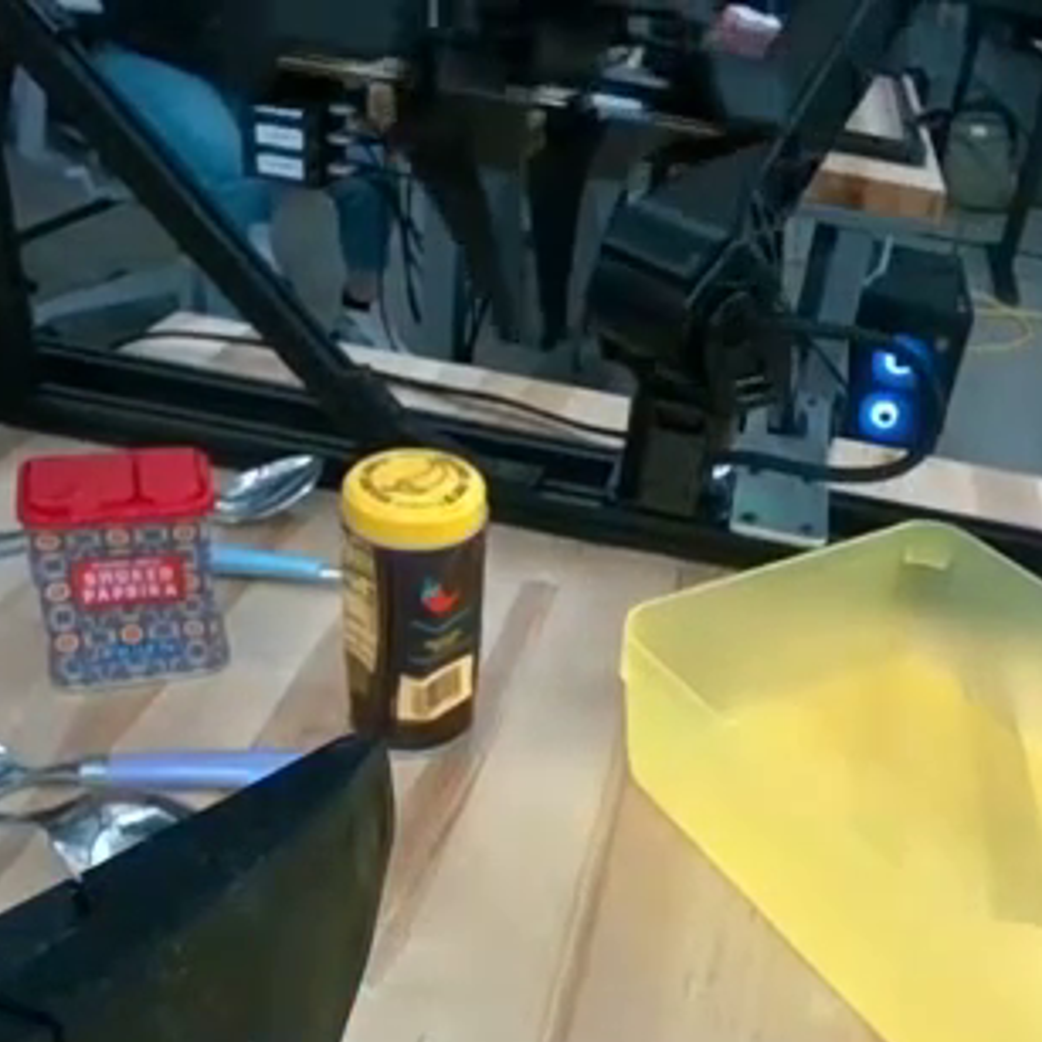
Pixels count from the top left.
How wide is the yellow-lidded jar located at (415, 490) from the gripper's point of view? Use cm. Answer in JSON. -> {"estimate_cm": 4.9}
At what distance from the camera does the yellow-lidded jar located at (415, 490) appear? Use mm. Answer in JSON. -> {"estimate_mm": 372}
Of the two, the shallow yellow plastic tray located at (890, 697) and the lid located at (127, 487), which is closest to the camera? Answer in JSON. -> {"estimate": "lid"}
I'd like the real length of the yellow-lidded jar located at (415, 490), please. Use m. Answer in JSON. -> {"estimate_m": 0.112}
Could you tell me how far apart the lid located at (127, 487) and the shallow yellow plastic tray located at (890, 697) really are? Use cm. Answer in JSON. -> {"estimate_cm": 32.3}
